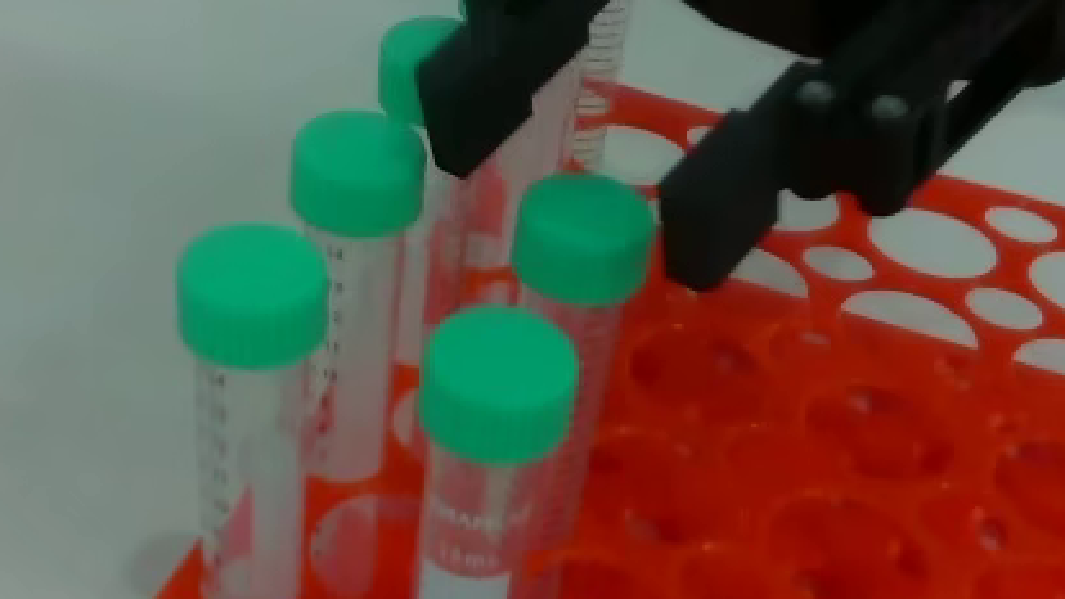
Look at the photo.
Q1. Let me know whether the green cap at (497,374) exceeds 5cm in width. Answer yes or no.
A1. no

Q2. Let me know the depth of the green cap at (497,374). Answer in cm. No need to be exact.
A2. 20cm

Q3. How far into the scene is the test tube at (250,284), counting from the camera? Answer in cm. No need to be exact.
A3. 21cm

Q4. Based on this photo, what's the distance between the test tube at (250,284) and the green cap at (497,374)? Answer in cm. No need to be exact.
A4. 4cm

